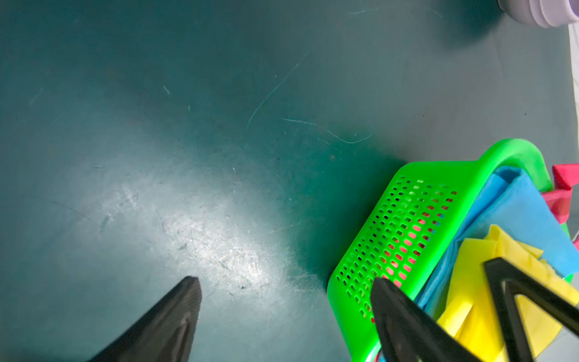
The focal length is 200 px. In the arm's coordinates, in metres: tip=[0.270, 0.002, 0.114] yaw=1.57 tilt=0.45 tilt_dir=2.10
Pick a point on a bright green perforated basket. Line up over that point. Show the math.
Bright green perforated basket: pixel (403, 239)
Spot straight below the gripper: (244, 207)
Error right in the image ≈ 0.128 m
Error up in the image ≈ -0.025 m
Image right, in the arm's axes = (cos(yaw), sin(yaw)) = (cos(1.57), sin(1.57)) = (0.001, 1.000)
Image up, in the arm's axes = (-sin(yaw), cos(yaw)) = (-1.000, 0.001)
Move = error right × image right + error up × image up = 0.128 × (0.001, 1.000) + (-0.025) × (-1.000, 0.001) = (0.025, 0.128) m
New position = tip + move = (0.270, 0.002) + (0.025, 0.128) = (0.295, 0.130) m
Distance to move = √(0.025² + 0.128²) = 0.130 m
Lined up already (within 0.02 m)? 0.130 ≥ 0.02, so no
